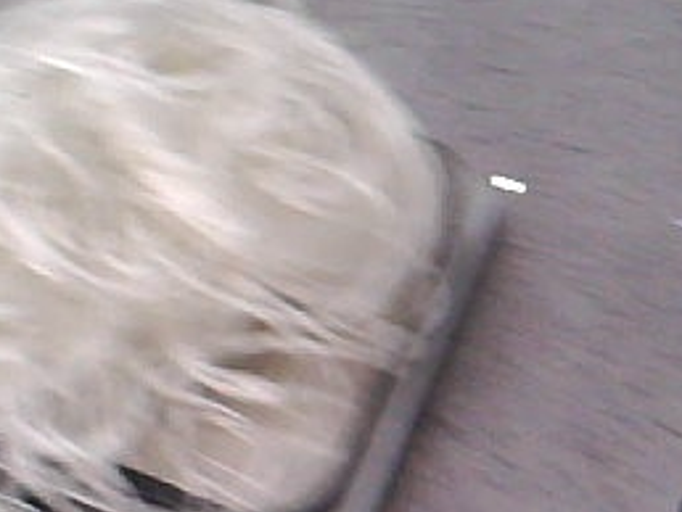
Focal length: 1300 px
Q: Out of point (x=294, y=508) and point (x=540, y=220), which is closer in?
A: point (x=294, y=508)
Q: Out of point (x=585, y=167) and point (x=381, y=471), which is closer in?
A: point (x=381, y=471)
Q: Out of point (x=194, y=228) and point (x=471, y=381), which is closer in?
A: point (x=194, y=228)
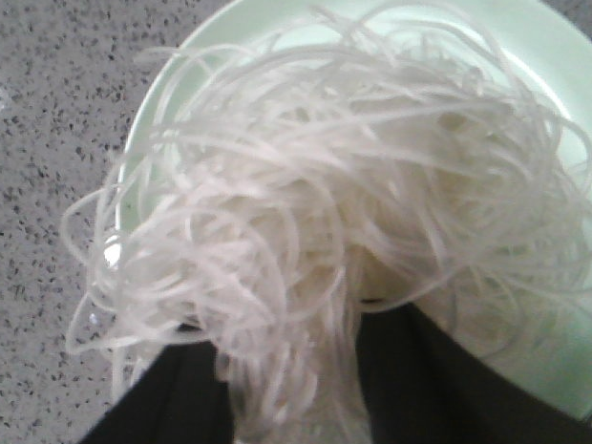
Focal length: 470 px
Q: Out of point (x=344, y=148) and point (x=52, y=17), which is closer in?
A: point (x=344, y=148)
